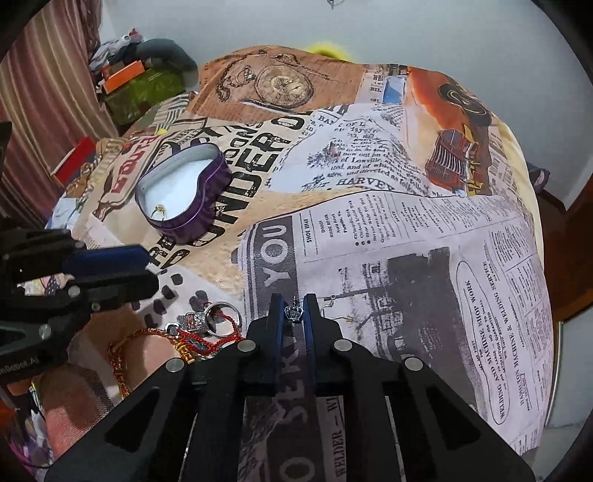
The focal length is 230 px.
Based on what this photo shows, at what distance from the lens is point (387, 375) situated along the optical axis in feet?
0.209

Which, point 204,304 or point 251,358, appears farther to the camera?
point 204,304

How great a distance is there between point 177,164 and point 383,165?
209 mm

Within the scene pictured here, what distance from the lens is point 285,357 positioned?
105 mm

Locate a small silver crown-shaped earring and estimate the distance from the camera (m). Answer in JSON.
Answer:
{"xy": [295, 311], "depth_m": 0.121}

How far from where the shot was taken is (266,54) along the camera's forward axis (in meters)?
0.430

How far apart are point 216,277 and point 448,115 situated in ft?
1.674

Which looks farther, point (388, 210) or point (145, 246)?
point (145, 246)

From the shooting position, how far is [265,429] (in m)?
0.079

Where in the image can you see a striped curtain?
(40,110)

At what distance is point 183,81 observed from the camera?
124.5cm

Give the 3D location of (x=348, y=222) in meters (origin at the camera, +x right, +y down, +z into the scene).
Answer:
(0.033, -0.012, 0.144)

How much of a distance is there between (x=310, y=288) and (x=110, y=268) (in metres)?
0.121

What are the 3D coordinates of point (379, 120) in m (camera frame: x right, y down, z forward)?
(0.114, -0.164, 0.267)

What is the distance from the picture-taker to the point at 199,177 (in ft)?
0.601

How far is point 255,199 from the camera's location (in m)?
0.206

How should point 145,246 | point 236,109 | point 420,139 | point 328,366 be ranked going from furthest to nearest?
1. point 236,109
2. point 420,139
3. point 145,246
4. point 328,366

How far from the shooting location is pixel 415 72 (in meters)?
0.437

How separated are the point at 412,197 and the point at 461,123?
0.347 m

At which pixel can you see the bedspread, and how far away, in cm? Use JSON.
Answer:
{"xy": [408, 207], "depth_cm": 16.2}
